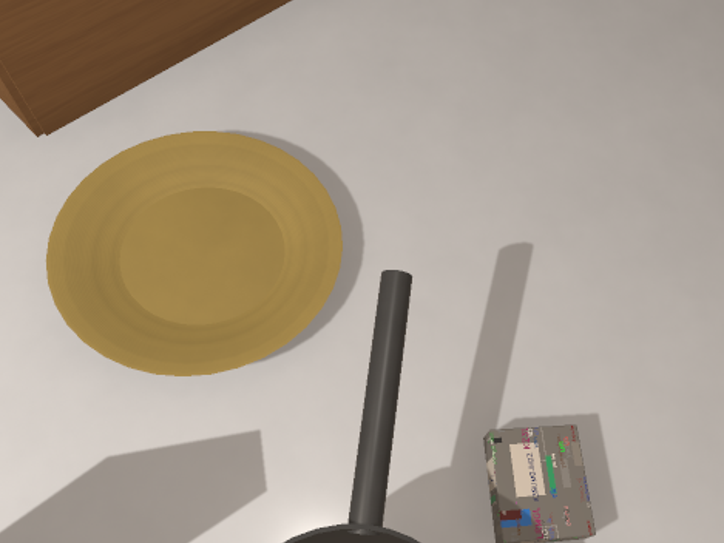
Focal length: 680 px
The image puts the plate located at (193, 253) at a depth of 60 centimeters.
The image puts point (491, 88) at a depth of 71 centimeters.
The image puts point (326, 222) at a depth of 61 centimeters.
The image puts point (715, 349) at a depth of 58 centimeters.
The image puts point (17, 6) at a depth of 56 centimeters.
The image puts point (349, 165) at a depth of 66 centimeters.
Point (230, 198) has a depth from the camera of 63 centimeters.
